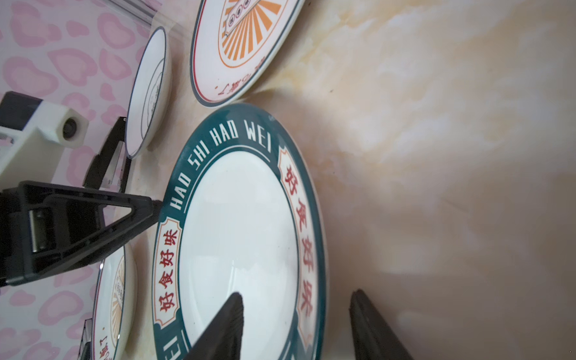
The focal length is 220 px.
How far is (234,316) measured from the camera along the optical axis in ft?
0.263

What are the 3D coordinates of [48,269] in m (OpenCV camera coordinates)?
(-0.167, 0.058, 0.157)

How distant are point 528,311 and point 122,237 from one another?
272 millimetres

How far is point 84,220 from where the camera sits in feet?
0.664

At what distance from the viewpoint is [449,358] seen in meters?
0.072

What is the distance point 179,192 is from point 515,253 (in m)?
0.228

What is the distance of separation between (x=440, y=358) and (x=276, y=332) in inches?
3.05

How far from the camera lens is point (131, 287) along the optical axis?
0.923 ft

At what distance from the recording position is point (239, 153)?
0.533 feet

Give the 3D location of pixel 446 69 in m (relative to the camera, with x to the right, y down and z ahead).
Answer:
(0.063, -0.041, 0.085)

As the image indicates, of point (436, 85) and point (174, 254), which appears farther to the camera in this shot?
point (174, 254)

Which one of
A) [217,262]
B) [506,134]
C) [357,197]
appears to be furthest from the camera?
[217,262]

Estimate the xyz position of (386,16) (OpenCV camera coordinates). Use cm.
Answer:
(4.9, -7.6, 10.6)

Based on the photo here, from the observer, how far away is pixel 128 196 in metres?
0.190

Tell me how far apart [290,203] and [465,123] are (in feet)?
0.274

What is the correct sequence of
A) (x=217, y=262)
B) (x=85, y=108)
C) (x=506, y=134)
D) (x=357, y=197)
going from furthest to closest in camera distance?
(x=85, y=108), (x=217, y=262), (x=357, y=197), (x=506, y=134)

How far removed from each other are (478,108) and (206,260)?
0.193 metres

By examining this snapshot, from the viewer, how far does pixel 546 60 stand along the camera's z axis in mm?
66

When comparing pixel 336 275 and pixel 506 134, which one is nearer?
pixel 506 134

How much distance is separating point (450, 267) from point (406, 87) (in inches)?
2.78

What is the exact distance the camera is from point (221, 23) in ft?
0.758

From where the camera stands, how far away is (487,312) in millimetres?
67

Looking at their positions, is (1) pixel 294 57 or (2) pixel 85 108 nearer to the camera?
(1) pixel 294 57
